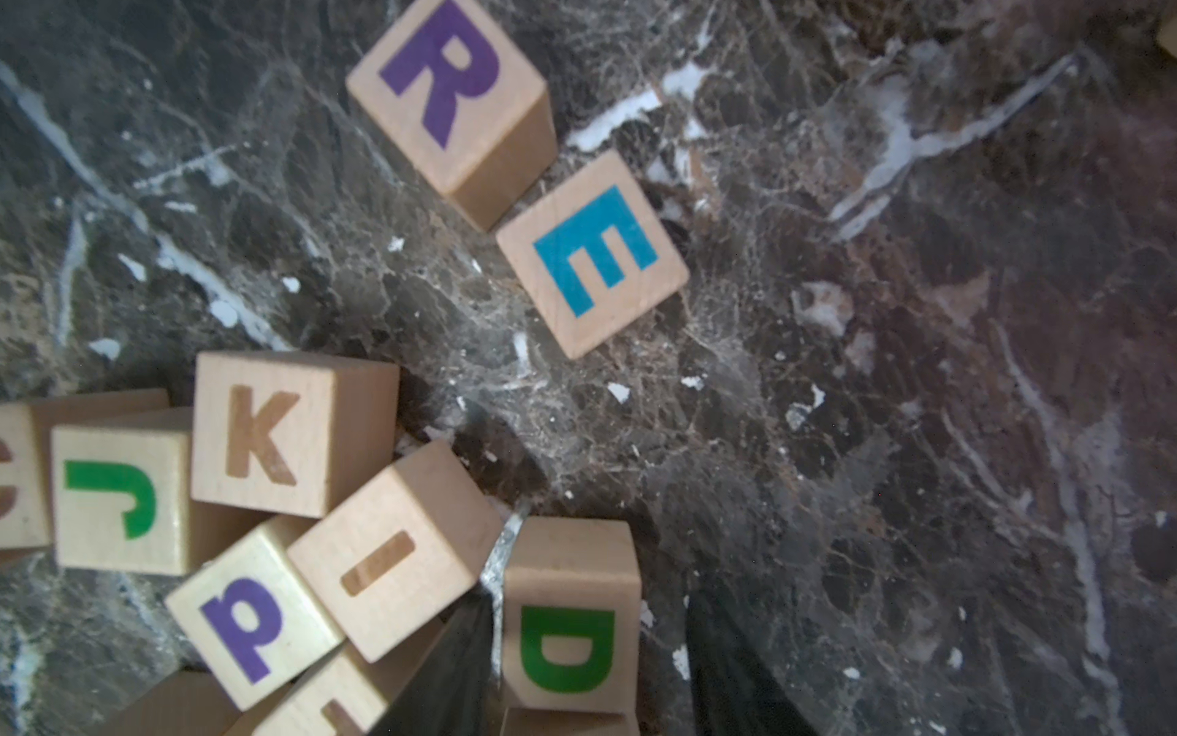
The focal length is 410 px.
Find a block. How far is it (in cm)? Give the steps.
Position in the image: (443, 83)
Endpoints: (406, 156), (521, 53)
Size in pixels = √((521 - 406)² + (156 - 53)²) = 154 px
Physical size ≈ 2.9 cm
Distance = focal length · physical size / size in pixels = 410 · 2.9 / 154 = 7.7 cm
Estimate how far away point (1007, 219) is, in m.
0.108
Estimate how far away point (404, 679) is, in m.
0.096
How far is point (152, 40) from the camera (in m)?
0.110
